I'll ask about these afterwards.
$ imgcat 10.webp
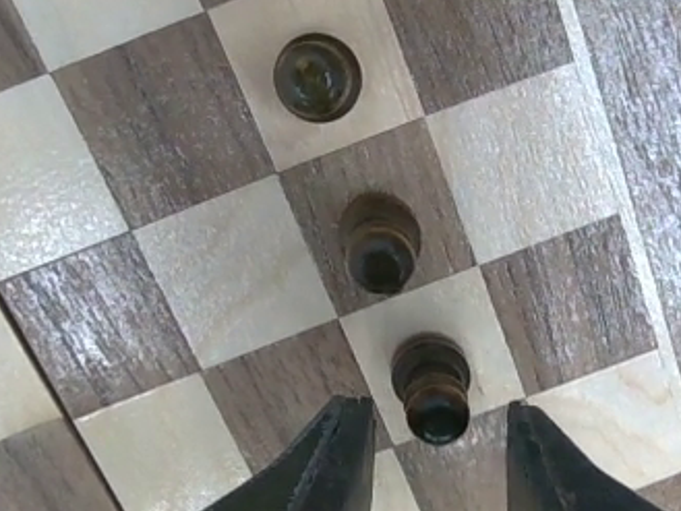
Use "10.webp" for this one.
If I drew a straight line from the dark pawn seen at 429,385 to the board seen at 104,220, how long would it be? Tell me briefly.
That's roughly 0.068 m.

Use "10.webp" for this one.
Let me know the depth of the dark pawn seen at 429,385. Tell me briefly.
0.145 m, roughly.

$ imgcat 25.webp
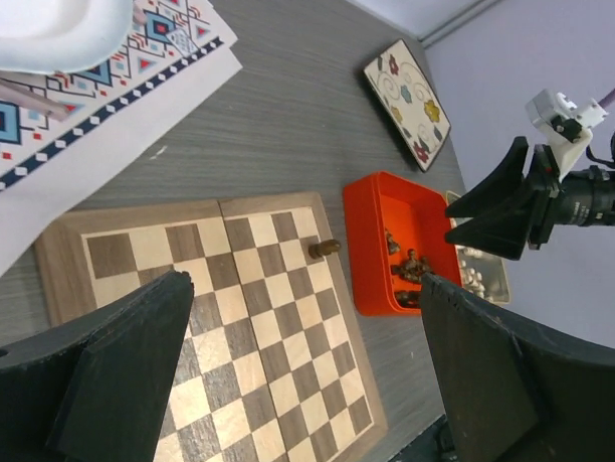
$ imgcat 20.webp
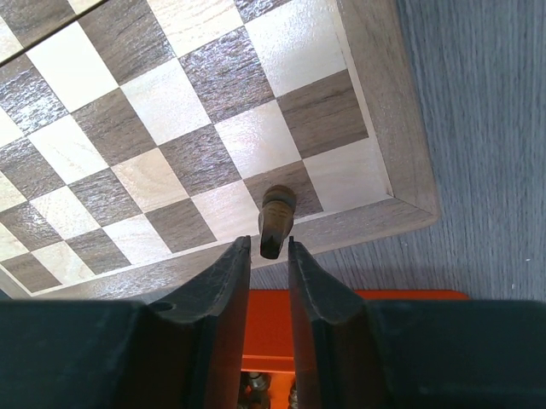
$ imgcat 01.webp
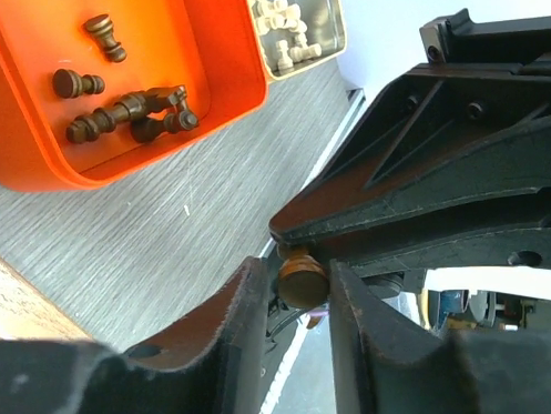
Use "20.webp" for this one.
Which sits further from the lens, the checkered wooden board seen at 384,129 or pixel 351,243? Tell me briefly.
Pixel 351,243 is more distant.

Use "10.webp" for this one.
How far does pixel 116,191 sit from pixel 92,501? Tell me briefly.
Estimated: 0.066 m.

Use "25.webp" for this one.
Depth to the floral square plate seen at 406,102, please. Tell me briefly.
Its depth is about 0.727 m.

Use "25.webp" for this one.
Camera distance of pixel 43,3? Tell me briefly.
Pixel 43,3 sits about 0.316 m away.

